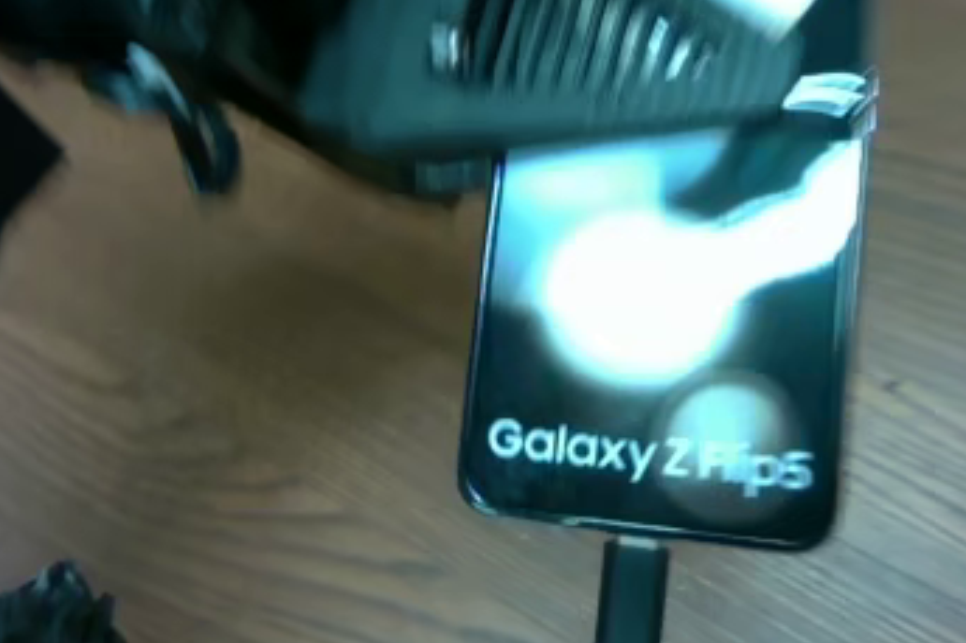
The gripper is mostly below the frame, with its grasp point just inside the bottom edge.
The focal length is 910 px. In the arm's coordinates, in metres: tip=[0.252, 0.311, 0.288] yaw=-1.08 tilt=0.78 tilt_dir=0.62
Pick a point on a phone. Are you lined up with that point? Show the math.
Phone: at (666, 310)
Where the gripper would land if it went straight down: (623, 623)
Error right in the image ≈ 0.010 m
Error up in the image ≈ 0.055 m
Image right, in the arm's axes = (cos(yaw), sin(yaw)) = (cos(-1.08), sin(-1.08)) = (0.471, -0.882)
Image up, in the arm's axes = (-sin(yaw), cos(yaw)) = (0.882, 0.471)
Move = error right × image right + error up × image up = 0.010 × (0.471, -0.882) + 0.055 × (0.882, 0.471) = (0.053, 0.017) m
New position = tip + move = (0.252, 0.311) + (0.053, 0.017) = (0.305, 0.328) m
Length of the move = √(0.053² + 0.017²) = 0.056 m
Lined up (within 0.02 m)? 0.056 ≥ 0.02, so no
